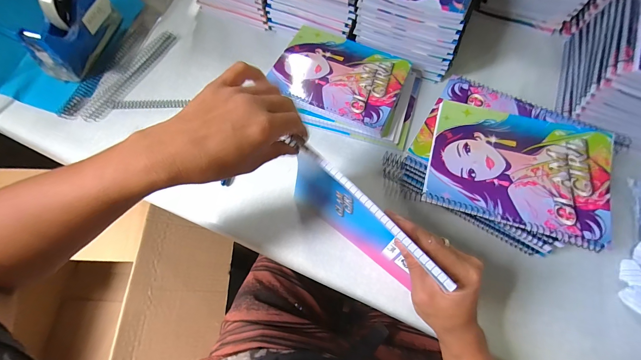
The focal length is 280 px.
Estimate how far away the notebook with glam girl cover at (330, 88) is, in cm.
43.7
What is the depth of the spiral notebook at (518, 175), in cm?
33.5
